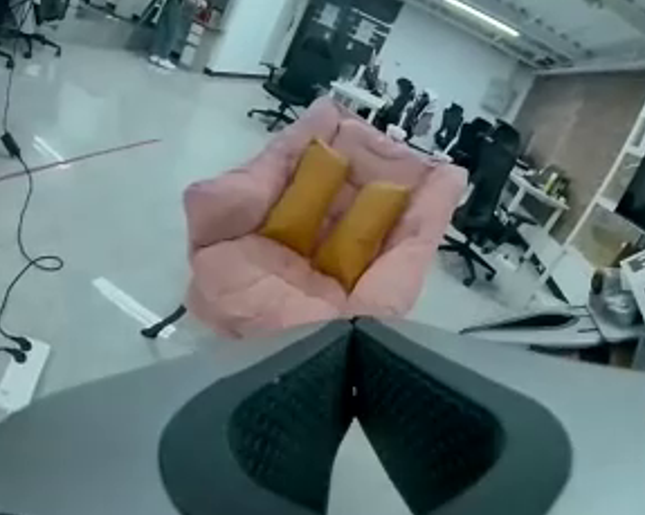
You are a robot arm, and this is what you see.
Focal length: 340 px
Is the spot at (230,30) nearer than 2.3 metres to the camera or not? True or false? false
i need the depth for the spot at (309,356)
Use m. 0.093 metres
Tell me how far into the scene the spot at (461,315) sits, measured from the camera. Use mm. 2040 millimetres
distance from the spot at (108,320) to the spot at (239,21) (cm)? 470.9 centimetres
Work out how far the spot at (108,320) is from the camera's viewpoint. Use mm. 1072 millimetres
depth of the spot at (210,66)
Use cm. 428.3 centimetres
